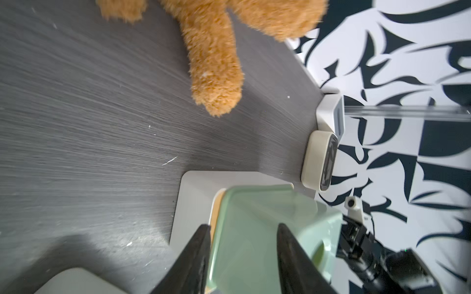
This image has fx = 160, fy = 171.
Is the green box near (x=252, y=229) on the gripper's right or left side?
right
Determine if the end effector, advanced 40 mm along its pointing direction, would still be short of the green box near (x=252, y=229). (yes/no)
yes
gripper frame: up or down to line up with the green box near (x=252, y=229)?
down
